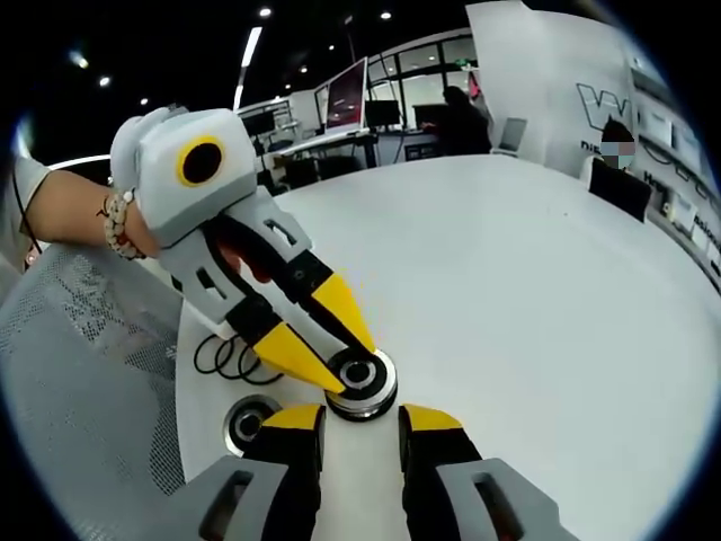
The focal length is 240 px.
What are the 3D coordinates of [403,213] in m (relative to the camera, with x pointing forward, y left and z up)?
(0.330, -0.061, 0.110)

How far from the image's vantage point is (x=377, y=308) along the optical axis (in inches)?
7.45

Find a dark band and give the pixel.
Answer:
[372, 411]

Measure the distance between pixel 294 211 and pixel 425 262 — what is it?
0.280 meters

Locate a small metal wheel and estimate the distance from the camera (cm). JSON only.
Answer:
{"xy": [363, 384], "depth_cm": 11.8}

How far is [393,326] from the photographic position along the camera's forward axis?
6.81 inches

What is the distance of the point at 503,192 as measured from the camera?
38.8 centimetres

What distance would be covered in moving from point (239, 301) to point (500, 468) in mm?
129

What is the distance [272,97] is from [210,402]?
6151mm

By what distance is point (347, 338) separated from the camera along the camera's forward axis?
13.1 centimetres

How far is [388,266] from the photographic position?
0.231 metres

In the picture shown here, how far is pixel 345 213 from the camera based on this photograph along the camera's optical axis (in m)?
0.356

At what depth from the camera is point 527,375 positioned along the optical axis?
121 mm

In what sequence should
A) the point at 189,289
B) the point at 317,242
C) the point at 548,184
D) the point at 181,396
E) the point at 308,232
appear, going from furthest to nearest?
the point at 548,184
the point at 308,232
the point at 317,242
the point at 181,396
the point at 189,289

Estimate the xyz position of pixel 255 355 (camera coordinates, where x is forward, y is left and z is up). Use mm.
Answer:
(165, 82, -51)

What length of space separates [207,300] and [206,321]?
0.012m

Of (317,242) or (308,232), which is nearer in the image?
(317,242)

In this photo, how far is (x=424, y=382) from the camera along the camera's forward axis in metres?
0.134
